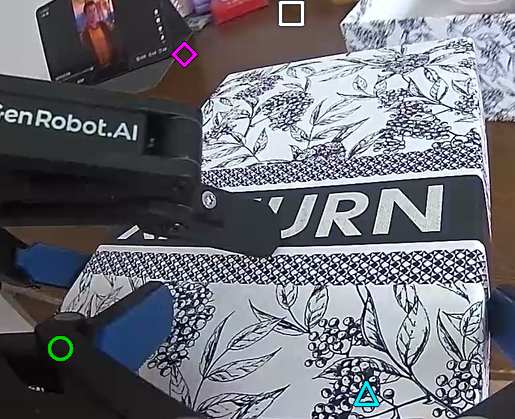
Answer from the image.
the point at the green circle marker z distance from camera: 8 cm.
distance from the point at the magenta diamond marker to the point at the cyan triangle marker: 72 cm.
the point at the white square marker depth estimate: 70 cm.
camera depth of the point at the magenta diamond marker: 75 cm.
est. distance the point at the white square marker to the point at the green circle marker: 70 cm.
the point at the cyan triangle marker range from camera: 11 cm.
